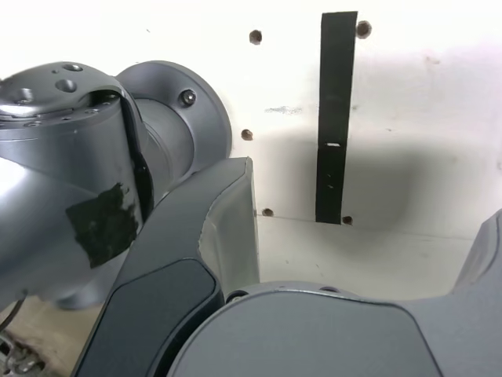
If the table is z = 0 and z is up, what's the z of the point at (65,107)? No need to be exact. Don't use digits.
four inches
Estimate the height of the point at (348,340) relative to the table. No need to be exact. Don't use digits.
seven inches
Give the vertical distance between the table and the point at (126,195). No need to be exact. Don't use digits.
four inches
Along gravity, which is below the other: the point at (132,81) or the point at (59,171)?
the point at (132,81)
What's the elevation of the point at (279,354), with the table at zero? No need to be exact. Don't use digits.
seven inches
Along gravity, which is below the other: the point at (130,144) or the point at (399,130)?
the point at (399,130)
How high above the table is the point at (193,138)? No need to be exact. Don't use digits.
one inch
